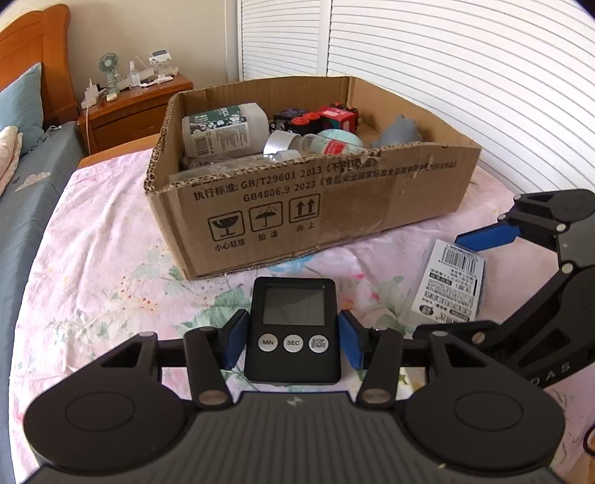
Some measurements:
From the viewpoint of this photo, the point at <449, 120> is 439 millimetres away.
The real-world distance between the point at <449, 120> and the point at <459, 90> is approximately 68 millimetres.
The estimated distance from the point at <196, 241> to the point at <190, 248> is 6 millimetres.
